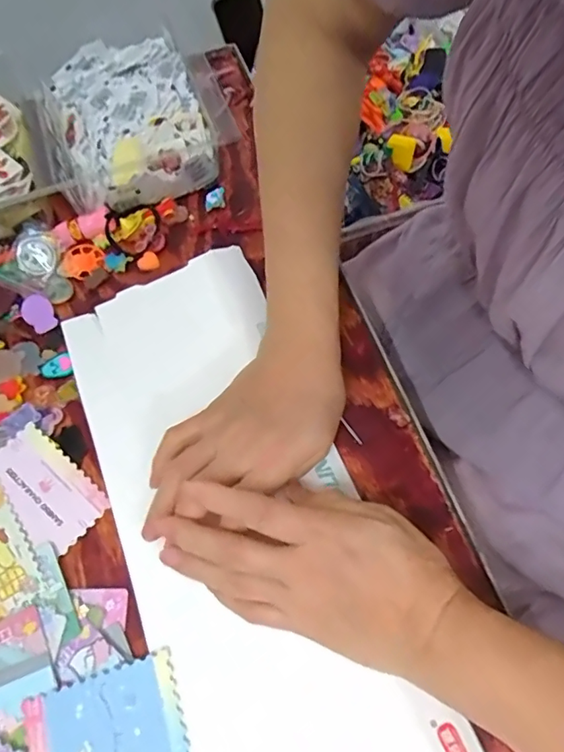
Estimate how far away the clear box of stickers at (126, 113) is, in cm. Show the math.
Edges: (40, 143), (203, 102)
Actual span ≈ 15.6 cm
Apparent span = √((203 - 40)² + (143 - 102)²) = 168 px
Focal length ≈ 530 px
Depth = focal length × actual span / apparent span = 530 × 15.6 / 168 = 49.2 cm
